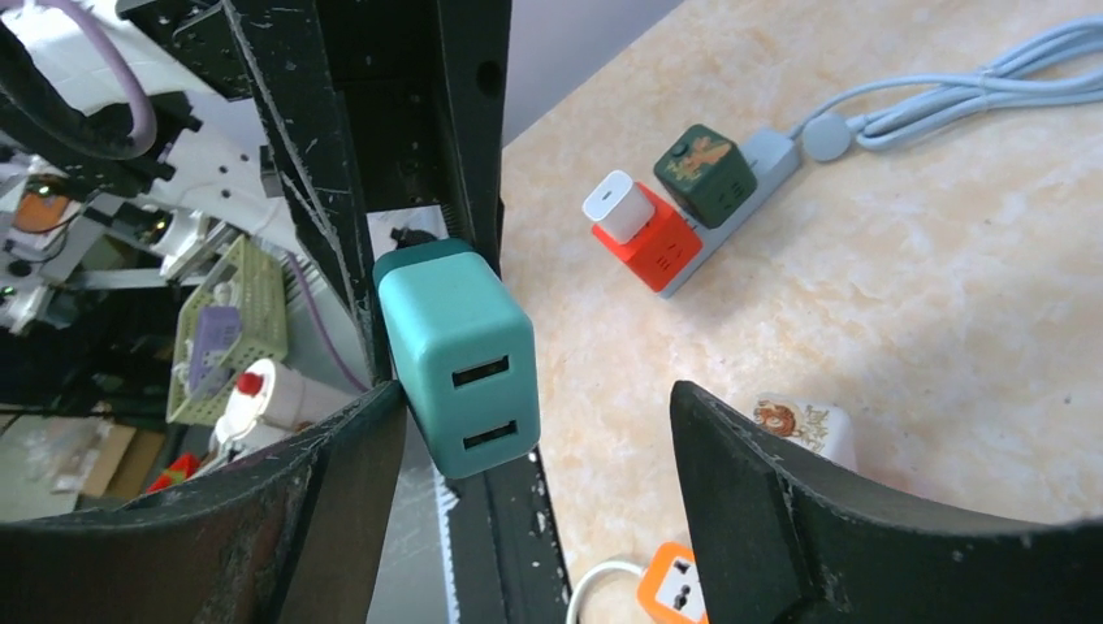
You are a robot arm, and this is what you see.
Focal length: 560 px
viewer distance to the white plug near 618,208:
16.9 in
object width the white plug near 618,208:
1.9 in
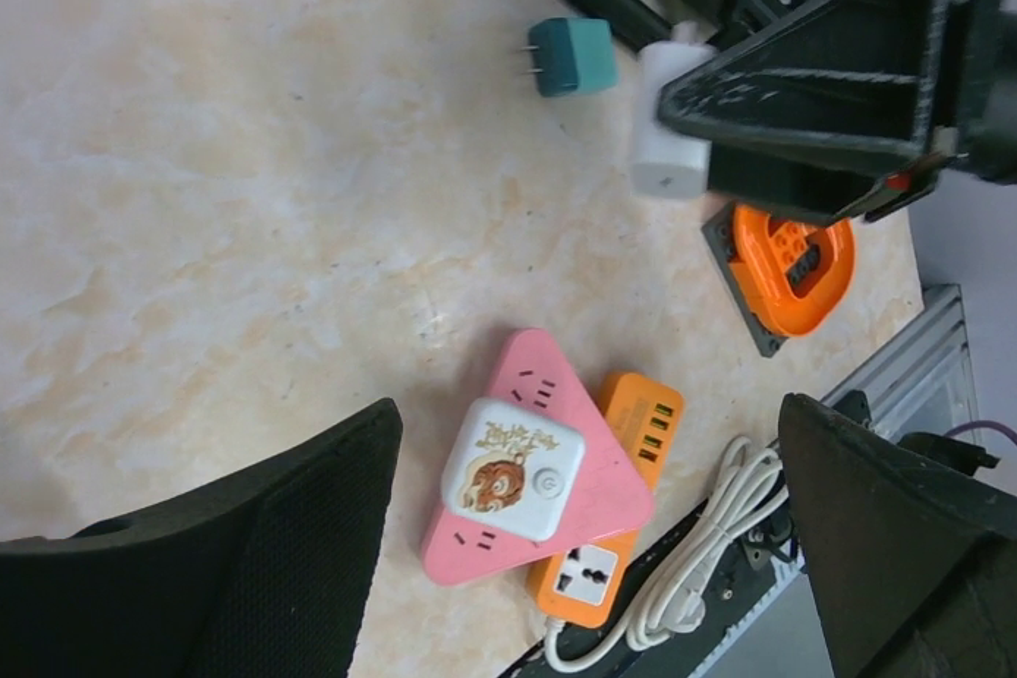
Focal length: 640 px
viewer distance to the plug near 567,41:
14.5 in
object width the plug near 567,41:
2.0 in
